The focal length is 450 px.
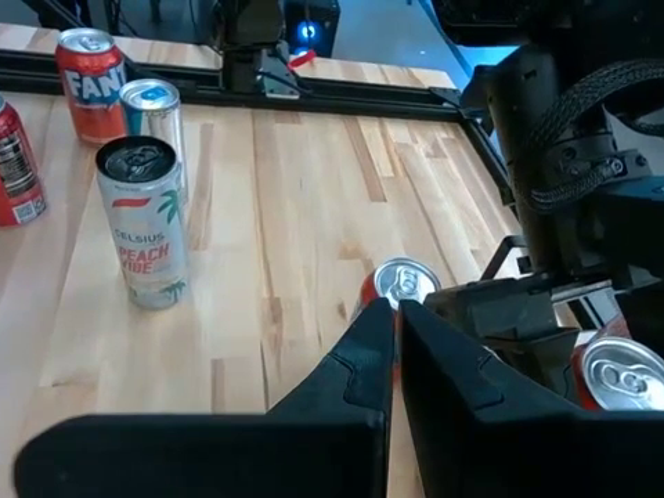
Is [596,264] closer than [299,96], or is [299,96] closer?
[596,264]

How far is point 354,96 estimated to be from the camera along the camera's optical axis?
73.4 centimetres

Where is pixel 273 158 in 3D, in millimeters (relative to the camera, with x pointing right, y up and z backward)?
(-78, 123, -613)

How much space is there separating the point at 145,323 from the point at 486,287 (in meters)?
0.327

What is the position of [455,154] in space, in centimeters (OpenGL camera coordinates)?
(19.7, 15.0, -69.9)

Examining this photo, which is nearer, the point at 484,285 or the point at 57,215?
the point at 484,285

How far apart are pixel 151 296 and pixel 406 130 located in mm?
476

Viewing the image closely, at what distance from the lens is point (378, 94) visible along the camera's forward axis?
2.464ft

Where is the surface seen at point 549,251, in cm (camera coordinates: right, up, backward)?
(11.1, -0.1, -22.1)

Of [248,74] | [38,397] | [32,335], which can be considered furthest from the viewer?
[248,74]

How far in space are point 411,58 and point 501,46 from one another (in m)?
2.933

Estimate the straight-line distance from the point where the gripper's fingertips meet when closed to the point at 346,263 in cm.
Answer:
39.8

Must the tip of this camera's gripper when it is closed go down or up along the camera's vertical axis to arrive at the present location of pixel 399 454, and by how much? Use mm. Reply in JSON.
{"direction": "down", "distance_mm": 154}

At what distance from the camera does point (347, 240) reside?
0.533 metres

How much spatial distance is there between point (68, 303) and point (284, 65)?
0.458 m

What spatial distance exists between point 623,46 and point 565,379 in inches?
6.05

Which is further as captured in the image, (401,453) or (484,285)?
(401,453)

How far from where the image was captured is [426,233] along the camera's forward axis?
0.563m

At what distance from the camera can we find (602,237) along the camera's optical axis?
0.658 feet

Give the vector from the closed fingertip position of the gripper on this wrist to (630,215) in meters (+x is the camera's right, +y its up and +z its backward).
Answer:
(0.109, 0.032, -0.073)

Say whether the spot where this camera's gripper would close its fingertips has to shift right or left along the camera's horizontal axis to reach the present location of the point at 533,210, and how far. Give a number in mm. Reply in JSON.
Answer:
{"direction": "right", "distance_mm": 86}

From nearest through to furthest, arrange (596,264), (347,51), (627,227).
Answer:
(627,227) → (596,264) → (347,51)

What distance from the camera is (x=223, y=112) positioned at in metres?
0.665

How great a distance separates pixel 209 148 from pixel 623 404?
539mm

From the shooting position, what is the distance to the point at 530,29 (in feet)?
0.732

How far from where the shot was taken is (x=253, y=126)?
65.4 cm

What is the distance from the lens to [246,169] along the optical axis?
0.588 meters
